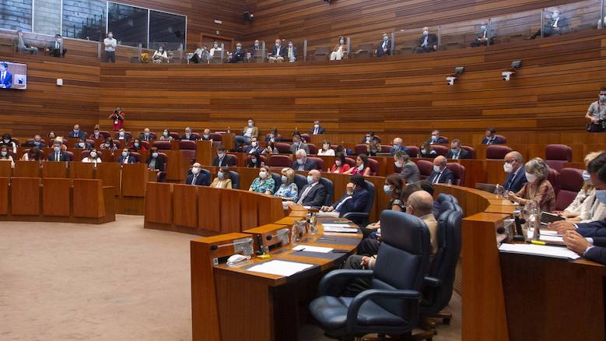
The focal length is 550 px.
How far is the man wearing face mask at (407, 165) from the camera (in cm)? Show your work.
Edges: (400, 150), (412, 183)
Actual size: about 34.7 cm
Size in the image = sqrt((412 - 400)^2 + (183 - 150)^2) = 35 px
Distance from the camera = focal length * actual size / size in the image = 550 * 34.7 / 35 = 545.3 cm
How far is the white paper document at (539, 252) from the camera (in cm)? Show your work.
Edges: (498, 246), (579, 256)
Actual size: about 35.7 cm
Size in the image = sqrt((579 - 498)^2 + (256 - 246)^2) = 82 px
Distance from the camera = focal length * actual size / size in the image = 550 * 35.7 / 82 = 239.5 cm
